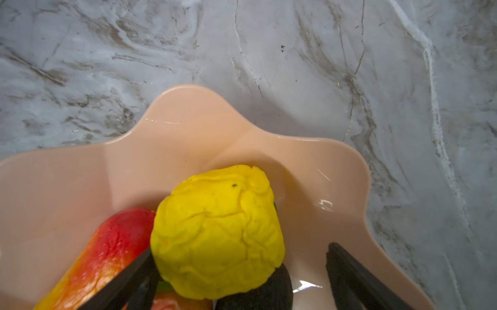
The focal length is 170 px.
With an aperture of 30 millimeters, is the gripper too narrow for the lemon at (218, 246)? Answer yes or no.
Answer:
Yes.
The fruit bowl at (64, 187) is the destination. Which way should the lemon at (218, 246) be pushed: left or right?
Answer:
Left.
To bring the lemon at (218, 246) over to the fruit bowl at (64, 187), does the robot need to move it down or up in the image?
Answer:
Up.
